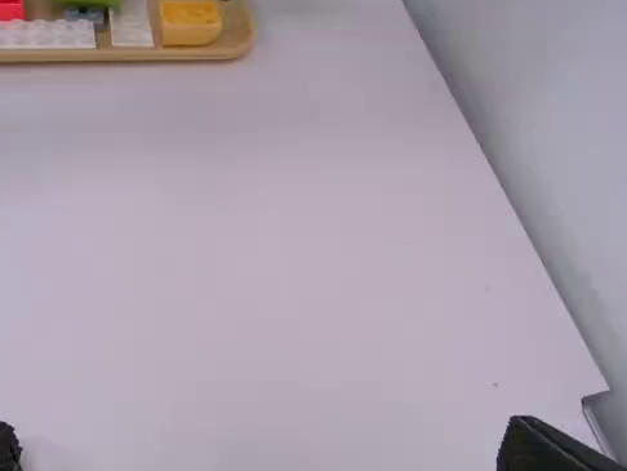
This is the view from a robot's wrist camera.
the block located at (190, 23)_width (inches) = 1.9
